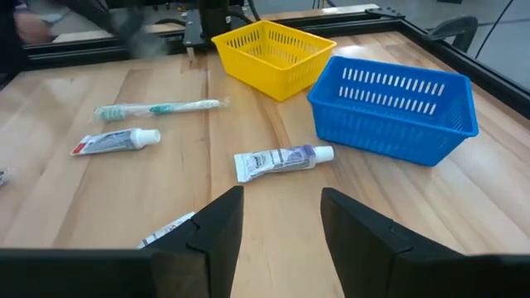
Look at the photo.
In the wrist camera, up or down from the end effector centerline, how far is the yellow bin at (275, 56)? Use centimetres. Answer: About 4.3 centimeters up.
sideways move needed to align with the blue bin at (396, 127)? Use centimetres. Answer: I'd say 11.5 centimeters right.
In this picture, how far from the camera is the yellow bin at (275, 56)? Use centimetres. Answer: Close to 45.5 centimeters.
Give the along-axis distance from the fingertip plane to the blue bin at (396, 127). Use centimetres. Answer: Roughly 15.0 centimeters ahead of the tips.
